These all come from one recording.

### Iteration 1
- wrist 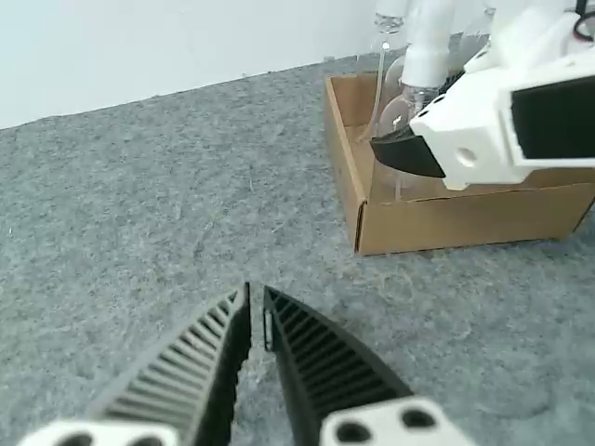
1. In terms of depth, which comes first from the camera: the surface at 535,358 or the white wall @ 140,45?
The surface at 535,358 sits closer.

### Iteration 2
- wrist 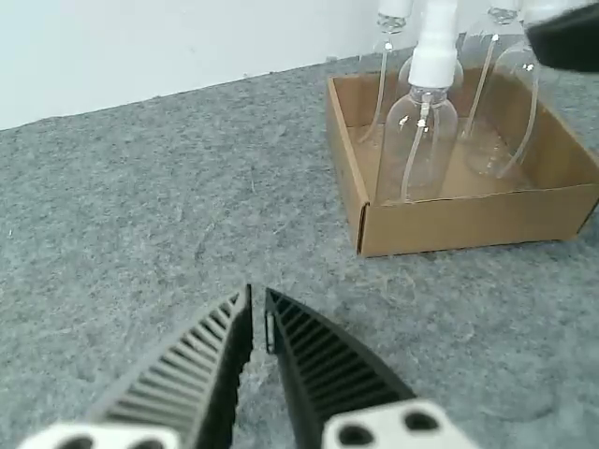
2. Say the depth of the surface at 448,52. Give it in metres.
Somewhere near 0.240 m.
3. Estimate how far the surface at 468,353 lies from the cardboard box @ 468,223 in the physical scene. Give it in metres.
It's about 0.089 m.
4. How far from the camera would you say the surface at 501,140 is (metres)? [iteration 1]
It's 0.161 m away.
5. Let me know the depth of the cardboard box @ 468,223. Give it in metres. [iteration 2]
It's roughly 0.295 m from the lens.
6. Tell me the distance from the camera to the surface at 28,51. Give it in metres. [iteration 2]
0.452 m or so.
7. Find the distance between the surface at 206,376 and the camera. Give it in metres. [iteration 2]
It's about 0.088 m away.
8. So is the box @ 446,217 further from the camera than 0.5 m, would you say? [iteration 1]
No.
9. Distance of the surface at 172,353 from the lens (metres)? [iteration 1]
I'd say 0.099 m.
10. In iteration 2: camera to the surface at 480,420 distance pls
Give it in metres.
Roughly 0.231 m from the viewpoint.
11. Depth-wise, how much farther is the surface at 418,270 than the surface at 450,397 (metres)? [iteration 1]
Something like 0.063 m.
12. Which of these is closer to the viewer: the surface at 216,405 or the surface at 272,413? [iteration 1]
The surface at 216,405, it seems.
